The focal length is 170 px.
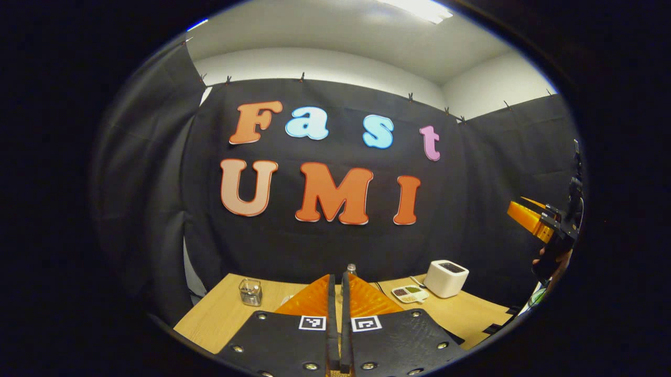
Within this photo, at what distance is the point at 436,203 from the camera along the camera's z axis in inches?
26.86

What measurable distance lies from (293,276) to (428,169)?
795 mm

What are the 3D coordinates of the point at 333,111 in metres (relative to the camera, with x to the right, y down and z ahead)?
(-0.008, -0.382, 0.638)

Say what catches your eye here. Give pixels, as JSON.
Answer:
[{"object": "white box appliance", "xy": [446, 271]}, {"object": "small glass jar", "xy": [250, 291]}, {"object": "divided dish", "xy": [410, 294]}, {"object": "wooden table", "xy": [215, 317]}]

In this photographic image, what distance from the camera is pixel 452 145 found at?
72.8cm

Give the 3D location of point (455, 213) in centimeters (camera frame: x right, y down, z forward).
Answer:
(59.4, 12.8, 67.2)

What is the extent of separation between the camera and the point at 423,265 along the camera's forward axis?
651 mm

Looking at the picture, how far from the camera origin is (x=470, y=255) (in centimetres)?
61.7

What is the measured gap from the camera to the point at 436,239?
0.662 meters

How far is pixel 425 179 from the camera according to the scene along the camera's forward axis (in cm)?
69.4

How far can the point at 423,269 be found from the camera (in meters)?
0.651

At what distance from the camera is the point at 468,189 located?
0.678 m
